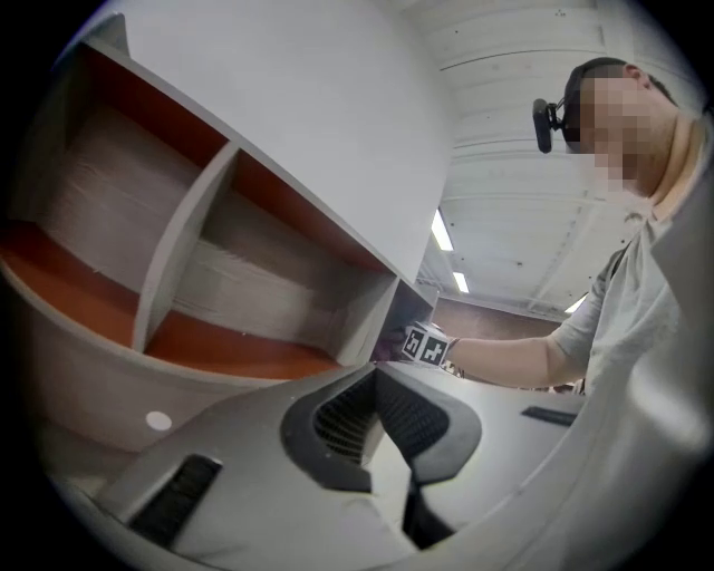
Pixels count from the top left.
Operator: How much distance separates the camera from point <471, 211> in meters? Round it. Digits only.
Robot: 2.0
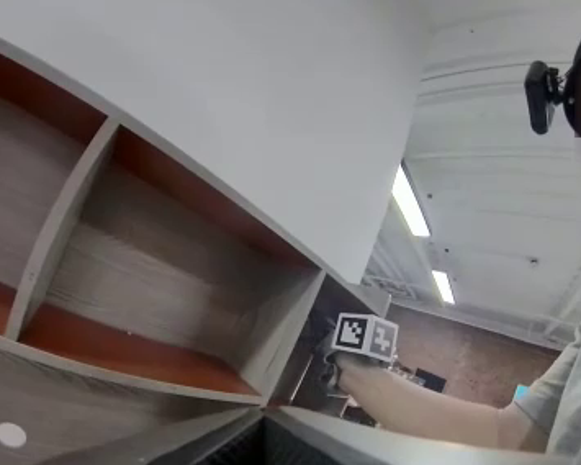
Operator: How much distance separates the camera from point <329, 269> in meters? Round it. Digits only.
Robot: 0.4
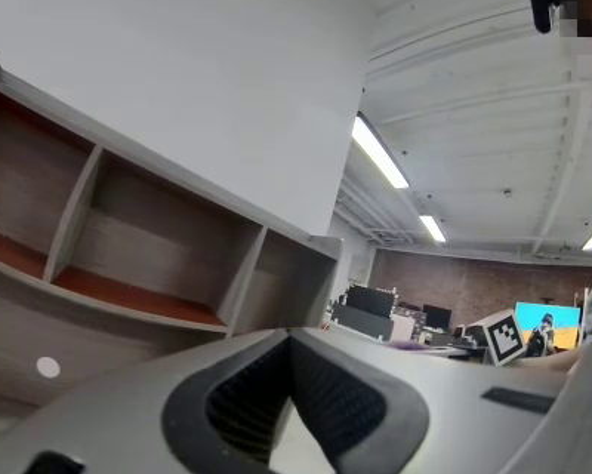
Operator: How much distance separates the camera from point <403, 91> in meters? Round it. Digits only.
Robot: 1.7
